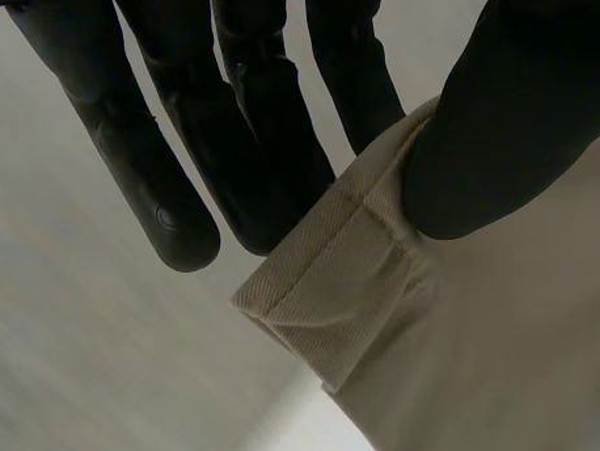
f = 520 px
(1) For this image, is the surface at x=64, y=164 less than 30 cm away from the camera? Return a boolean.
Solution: False
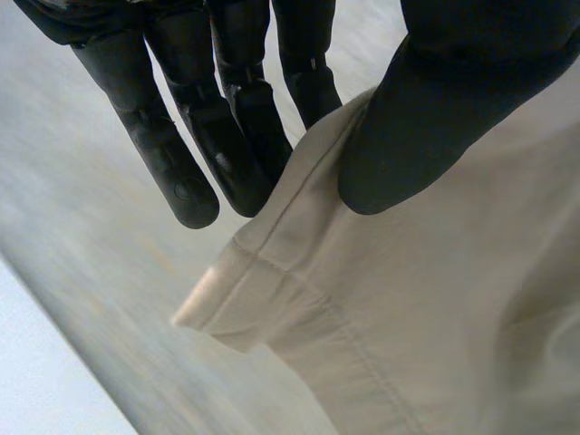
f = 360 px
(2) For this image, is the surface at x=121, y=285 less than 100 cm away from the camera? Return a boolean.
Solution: True
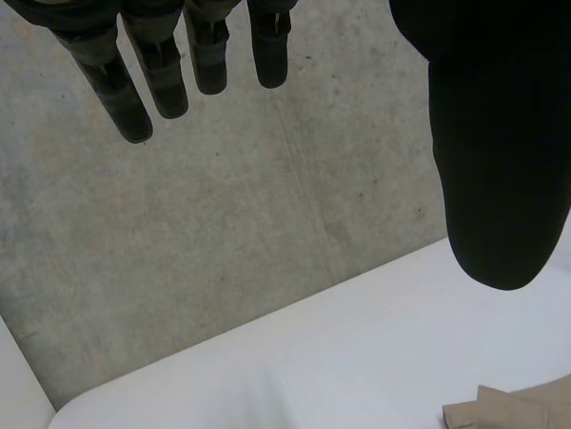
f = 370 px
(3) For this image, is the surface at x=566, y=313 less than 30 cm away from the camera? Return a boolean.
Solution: False
